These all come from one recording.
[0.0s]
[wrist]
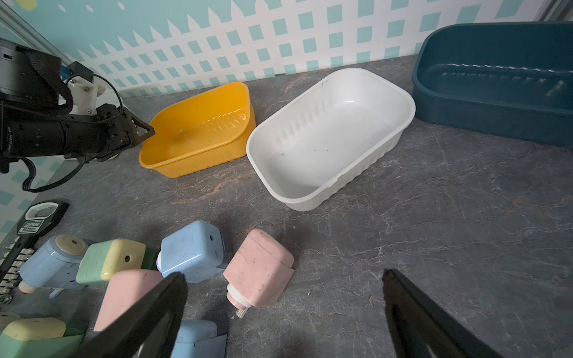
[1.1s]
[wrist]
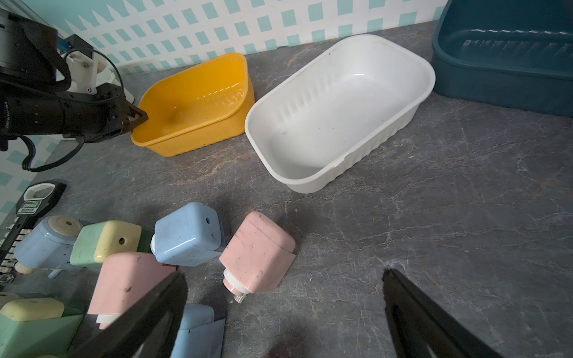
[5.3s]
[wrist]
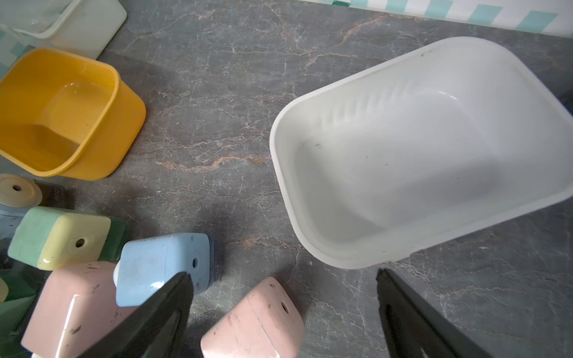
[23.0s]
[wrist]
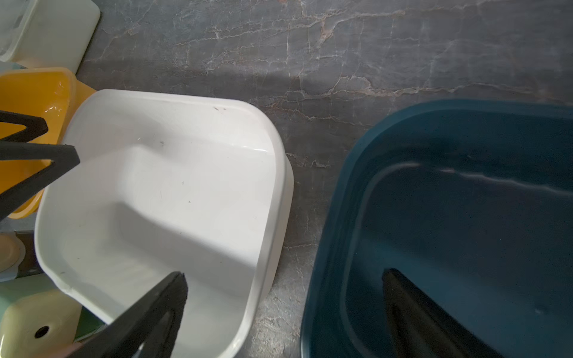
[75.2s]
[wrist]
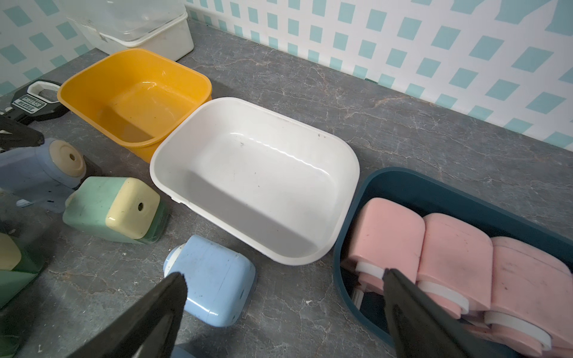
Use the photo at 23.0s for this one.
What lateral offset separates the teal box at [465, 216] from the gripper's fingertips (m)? 0.123 m right
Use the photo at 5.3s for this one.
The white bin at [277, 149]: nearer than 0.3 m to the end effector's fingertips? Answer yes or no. Yes
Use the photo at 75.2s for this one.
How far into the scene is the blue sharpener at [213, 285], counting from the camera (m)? 0.167 m
